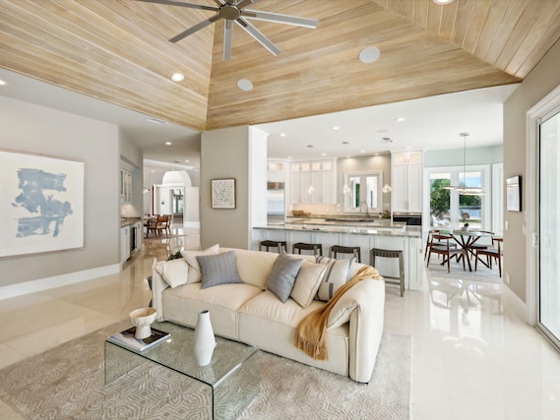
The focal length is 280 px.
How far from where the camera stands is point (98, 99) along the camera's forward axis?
4.01 meters

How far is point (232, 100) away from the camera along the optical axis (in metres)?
4.65

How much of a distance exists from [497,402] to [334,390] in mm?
1105

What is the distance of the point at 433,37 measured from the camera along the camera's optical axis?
119 inches

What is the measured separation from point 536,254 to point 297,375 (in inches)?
116

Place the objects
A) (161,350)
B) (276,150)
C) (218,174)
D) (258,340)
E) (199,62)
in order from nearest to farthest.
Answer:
(161,350) < (258,340) < (199,62) < (218,174) < (276,150)

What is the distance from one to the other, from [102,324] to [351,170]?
7.57 metres

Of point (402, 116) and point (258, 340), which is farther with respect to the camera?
point (402, 116)

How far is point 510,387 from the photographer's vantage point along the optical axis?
2088mm

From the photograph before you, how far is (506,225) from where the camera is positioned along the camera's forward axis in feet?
13.0

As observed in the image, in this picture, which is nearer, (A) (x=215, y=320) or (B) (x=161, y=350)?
(B) (x=161, y=350)

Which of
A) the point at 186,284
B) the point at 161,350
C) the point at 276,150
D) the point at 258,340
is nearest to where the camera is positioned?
the point at 161,350

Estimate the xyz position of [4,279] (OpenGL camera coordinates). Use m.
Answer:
(-3.95, -1.00, -3.96)

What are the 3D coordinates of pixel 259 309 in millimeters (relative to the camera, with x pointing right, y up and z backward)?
(-187, -892, -2502)

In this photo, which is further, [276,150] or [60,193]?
[276,150]

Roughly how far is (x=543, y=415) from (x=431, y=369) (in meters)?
0.67

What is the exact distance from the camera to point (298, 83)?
402 centimetres

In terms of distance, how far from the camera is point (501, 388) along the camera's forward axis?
208 cm

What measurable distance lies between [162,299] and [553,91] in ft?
14.3

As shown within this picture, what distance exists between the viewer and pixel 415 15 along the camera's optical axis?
271cm

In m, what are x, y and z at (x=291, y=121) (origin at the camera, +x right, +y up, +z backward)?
(0.21, 1.58, -4.96)

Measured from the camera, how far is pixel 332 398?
1.94 meters

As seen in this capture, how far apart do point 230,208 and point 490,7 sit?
449 cm
